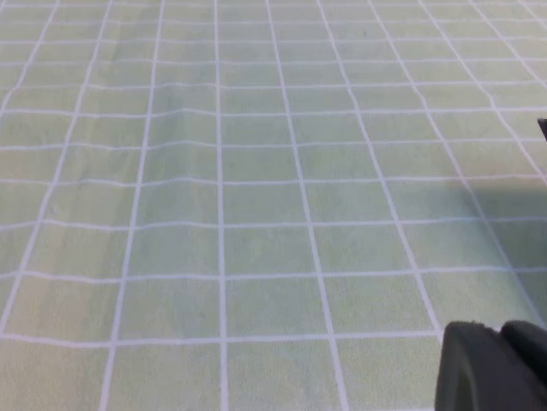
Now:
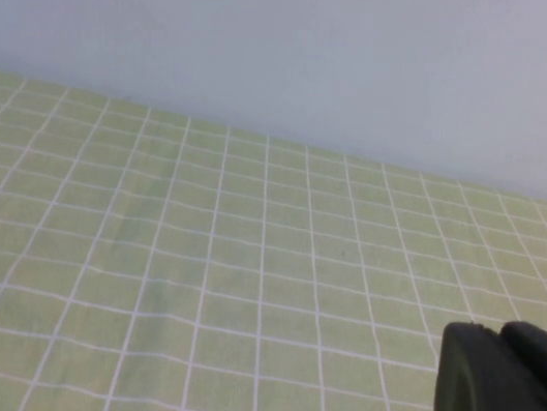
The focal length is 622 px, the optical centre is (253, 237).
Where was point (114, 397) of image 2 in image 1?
[143, 183]
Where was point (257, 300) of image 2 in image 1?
[280, 85]
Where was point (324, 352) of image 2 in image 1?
[363, 115]
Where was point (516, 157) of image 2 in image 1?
out of view
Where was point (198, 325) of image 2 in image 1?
[219, 115]
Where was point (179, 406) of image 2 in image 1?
[216, 180]
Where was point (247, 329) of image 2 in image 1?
[274, 110]
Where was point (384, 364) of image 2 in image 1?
[433, 114]
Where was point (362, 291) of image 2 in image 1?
[394, 60]
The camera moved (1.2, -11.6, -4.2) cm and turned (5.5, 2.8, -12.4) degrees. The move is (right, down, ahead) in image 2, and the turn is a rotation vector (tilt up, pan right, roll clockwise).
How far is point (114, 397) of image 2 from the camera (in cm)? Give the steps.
In image 1: (143, 183)
Lens distortion: small
With the camera's turn undone = (143, 183) rotated by (-5.5, -2.8, 12.4) degrees = (120, 216)
Disparity in y = 216 - 397 = -181 px
Pixels from centre = 216 - 237 = -21 px
Depth = (focal length × move down - pixels from centre × move ahead) / disparity = (622 × (-11.6) - (-21) × (-4.2)) / (-181) = (-7215.2 - 88.2) / (-181) = -7303.4 / (-181) = 40.4 cm
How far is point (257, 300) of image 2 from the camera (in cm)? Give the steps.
In image 1: (280, 85)
Lens distortion: small
With the camera's turn undone = (280, 85) rotated by (-5.5, -2.8, 12.4) degrees = (275, 153)
Disparity in y = 153 - 300 = -147 px
Pixels from centre = 153 - 237 = -84 px
Depth = (focal length × move down - pixels from centre × move ahead) / disparity = (622 × (-11.6) - (-84) × (-4.2)) / (-147) = (-7215.2 - 352.8) / (-147) = -7568 / (-147) = 51.5 cm
